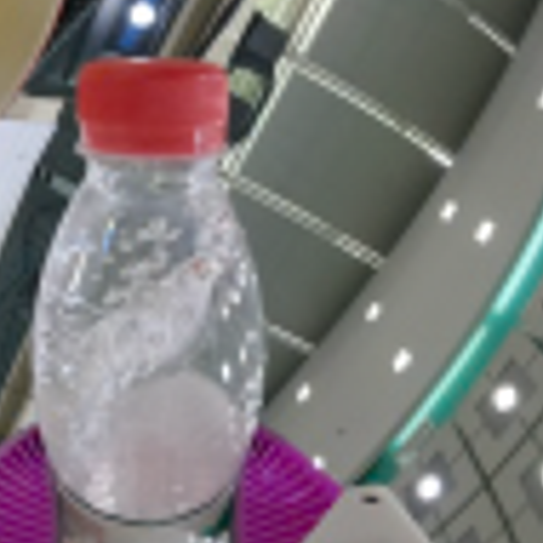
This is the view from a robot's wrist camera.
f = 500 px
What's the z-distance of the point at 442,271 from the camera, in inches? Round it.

157

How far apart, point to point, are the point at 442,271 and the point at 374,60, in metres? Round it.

2.01

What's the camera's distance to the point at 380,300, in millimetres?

4875

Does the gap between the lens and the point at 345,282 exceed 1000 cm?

no

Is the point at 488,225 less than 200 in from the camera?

yes

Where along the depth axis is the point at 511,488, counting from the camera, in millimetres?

2139

